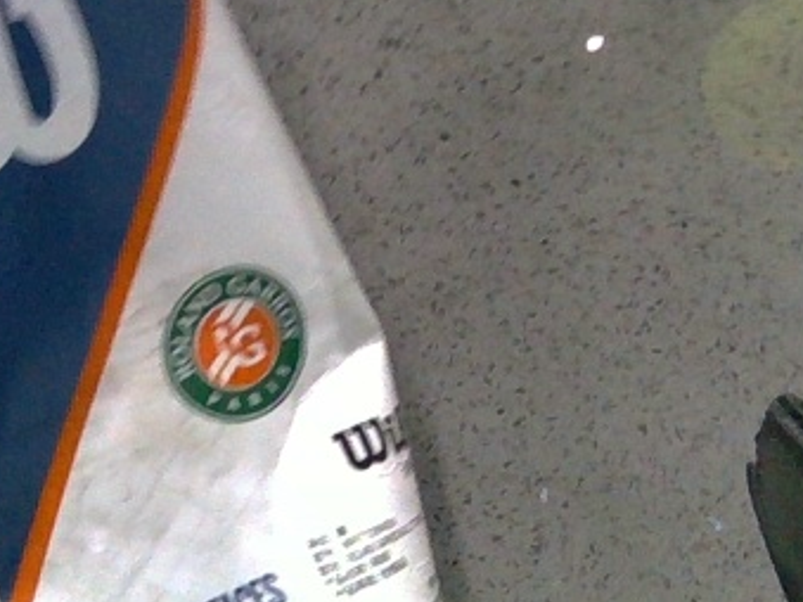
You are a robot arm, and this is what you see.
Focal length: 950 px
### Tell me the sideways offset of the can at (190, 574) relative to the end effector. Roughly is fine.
left: 2 centimeters

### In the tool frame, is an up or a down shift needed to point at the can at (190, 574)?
down

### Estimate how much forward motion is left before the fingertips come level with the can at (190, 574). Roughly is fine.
roughly 3 centimeters

